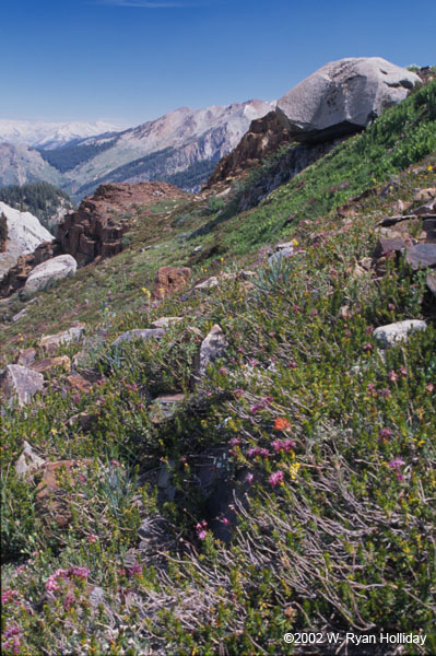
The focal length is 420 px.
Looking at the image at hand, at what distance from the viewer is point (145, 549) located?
3107mm

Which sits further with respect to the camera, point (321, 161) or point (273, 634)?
point (321, 161)

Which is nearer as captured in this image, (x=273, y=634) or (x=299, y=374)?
(x=273, y=634)

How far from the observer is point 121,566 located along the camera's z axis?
2906 millimetres

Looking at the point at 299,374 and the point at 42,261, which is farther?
the point at 42,261

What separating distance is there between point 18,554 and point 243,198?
75.7 ft

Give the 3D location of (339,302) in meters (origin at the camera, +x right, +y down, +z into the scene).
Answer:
(1.26, -0.27, 4.37)

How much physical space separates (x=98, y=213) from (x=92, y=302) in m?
22.9

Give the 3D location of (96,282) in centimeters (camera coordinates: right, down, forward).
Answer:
(-767, -287, 2669)

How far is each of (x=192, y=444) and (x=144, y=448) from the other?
0.53 meters

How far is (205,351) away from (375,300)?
5.95 ft

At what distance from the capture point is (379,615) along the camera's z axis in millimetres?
1998

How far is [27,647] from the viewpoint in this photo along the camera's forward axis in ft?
7.37

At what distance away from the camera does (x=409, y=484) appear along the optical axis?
2.35m

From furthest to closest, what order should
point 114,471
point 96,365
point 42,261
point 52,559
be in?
point 42,261, point 96,365, point 114,471, point 52,559

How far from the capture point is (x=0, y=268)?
78.1 metres

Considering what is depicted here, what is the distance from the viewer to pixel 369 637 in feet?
6.48

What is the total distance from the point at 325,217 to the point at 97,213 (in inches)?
1447

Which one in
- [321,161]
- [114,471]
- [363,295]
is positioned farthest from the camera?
[321,161]

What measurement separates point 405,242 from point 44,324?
20.5 m

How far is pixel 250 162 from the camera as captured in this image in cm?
3594

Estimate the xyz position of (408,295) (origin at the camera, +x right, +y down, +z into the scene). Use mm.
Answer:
(1823, -309, 4047)

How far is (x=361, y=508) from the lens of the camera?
2.36 m
